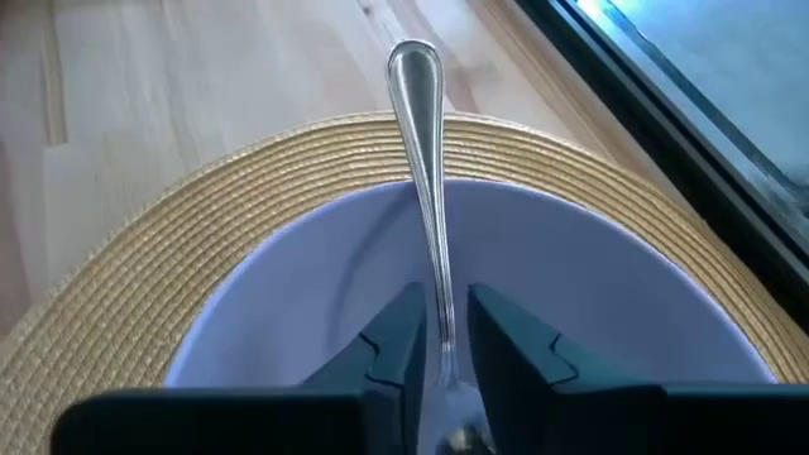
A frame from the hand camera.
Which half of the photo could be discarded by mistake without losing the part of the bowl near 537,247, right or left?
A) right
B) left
B) left
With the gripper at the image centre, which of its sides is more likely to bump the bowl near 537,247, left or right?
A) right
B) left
A) right
